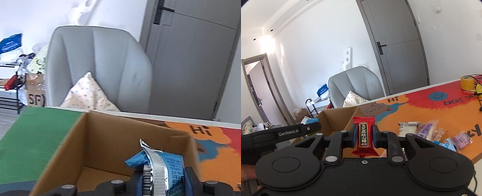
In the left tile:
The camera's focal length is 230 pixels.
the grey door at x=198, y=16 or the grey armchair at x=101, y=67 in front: The grey armchair.
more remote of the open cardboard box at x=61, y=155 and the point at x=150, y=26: The point at x=150, y=26.
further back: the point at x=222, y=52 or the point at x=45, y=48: The point at x=222, y=52.
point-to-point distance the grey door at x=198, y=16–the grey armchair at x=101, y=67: 1.24 metres.
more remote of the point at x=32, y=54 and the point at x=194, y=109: The point at x=194, y=109.
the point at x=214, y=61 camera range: 1.92 metres.
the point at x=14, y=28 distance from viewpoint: 1.85 metres.
